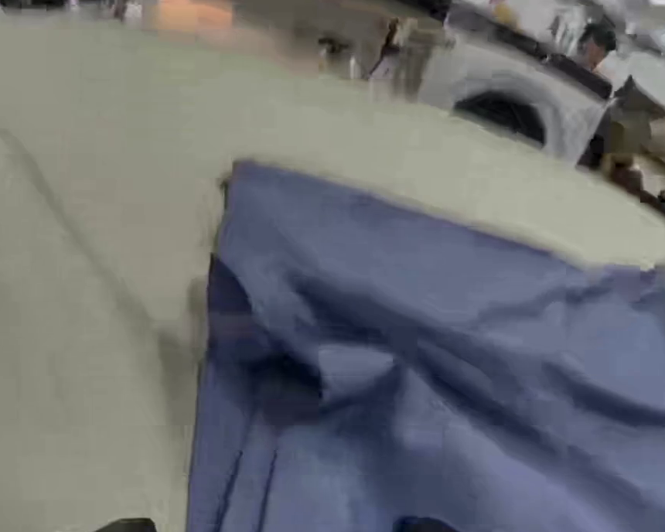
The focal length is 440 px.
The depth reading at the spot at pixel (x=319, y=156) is 32.2 cm.
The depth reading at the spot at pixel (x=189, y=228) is 20.3 cm.
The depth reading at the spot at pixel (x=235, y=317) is 16.5 cm.
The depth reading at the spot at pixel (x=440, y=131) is 50.6 cm.
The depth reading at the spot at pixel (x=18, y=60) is 33.5 cm.
